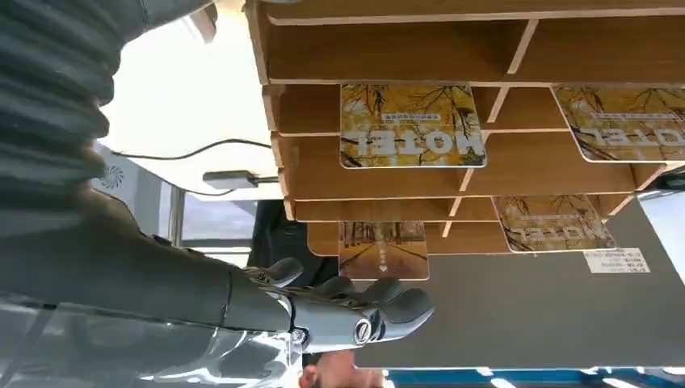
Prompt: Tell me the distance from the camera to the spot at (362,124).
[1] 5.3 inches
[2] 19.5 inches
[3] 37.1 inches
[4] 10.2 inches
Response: 1

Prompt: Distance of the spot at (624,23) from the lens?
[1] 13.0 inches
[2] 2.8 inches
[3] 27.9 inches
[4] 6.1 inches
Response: 4

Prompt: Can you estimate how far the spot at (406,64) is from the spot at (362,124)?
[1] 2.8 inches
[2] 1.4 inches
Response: 2

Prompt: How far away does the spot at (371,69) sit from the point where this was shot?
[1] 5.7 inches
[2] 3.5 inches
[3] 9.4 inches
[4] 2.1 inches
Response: 1

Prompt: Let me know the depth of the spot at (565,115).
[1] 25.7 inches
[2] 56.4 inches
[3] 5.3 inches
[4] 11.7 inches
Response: 3

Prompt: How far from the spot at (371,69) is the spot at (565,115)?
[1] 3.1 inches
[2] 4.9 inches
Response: 1

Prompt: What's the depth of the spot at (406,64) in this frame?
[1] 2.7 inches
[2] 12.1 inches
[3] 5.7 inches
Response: 3

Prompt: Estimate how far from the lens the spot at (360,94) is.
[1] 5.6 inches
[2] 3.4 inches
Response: 1

